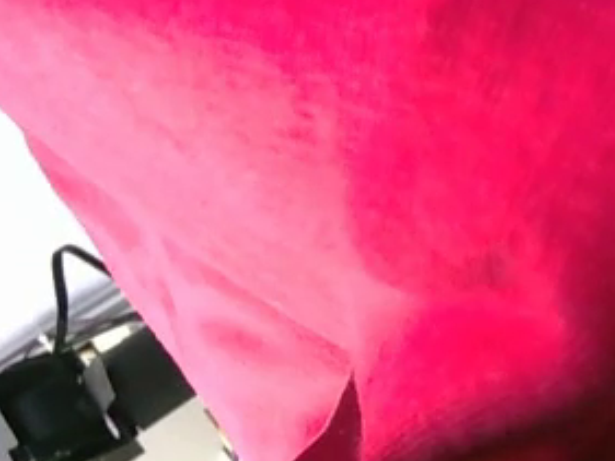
### Please tell me the depth of point (14, 333) as seen from the camera. Give it in inches.
around 37.8 inches

### What's the range from the camera to point (403, 51) in inches?
around 2.6 inches

### What's the depth to point (125, 27) in inches?
around 3.4 inches

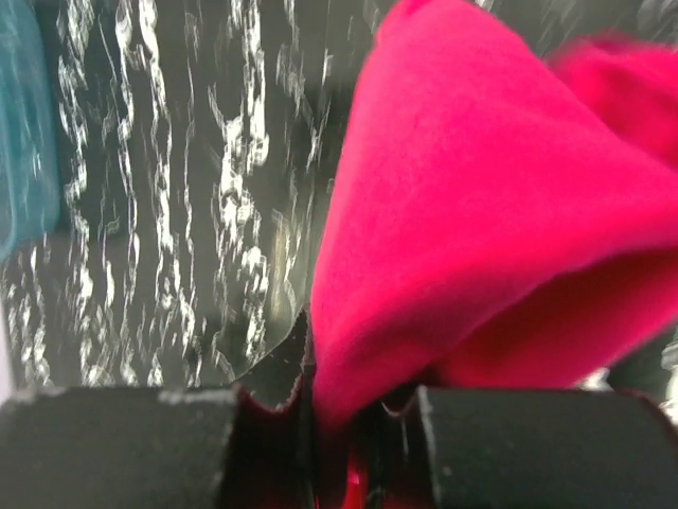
### Please tell me the depth of point (278, 389) as seen from the camera. Give it in inches.
around 3.0 inches

### What's the range from the camera to point (190, 334) in inches?
around 19.6 inches

### What's the depth to point (104, 239) in inches?
around 21.1 inches

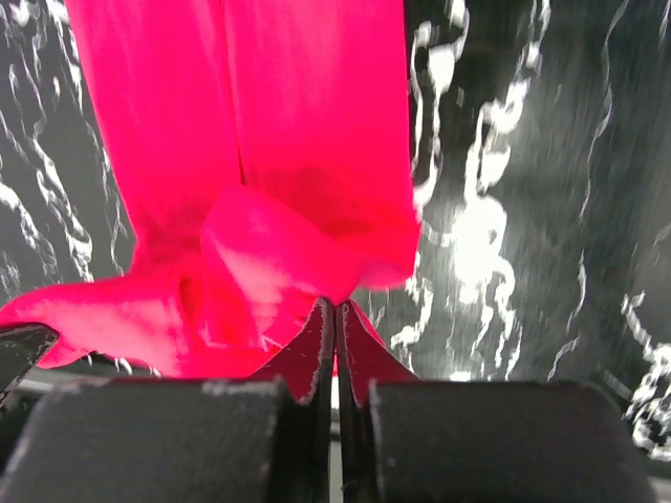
### Please tell me the depth of point (653, 415) as seen from the camera. Give it in inches.
around 10.6 inches

### What's the range from the camera to point (53, 359) in inches?
around 8.8 inches

### What's the depth to point (596, 42) in inches?
around 7.9 inches

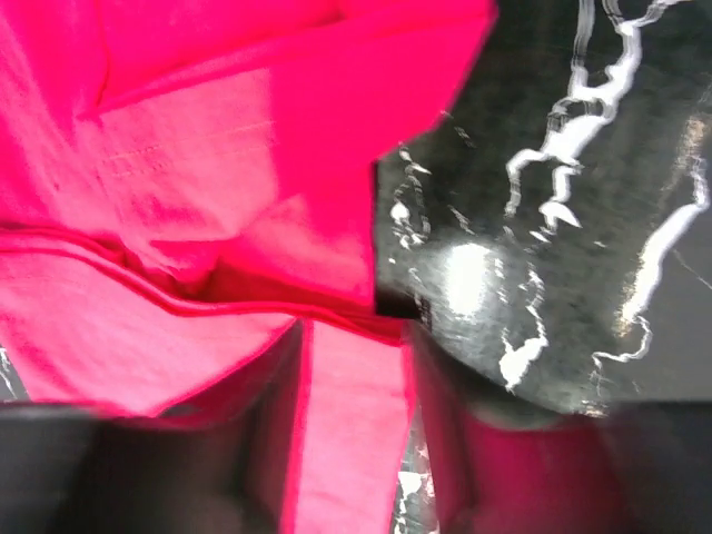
### Please tell me the depth of point (32, 92) as seen from the camera. Give it in inches.
around 6.5 inches

### What's the range from the camera to point (248, 340) in inches?
around 7.6 inches

### What's the depth to point (664, 235) in inches?
around 5.9 inches

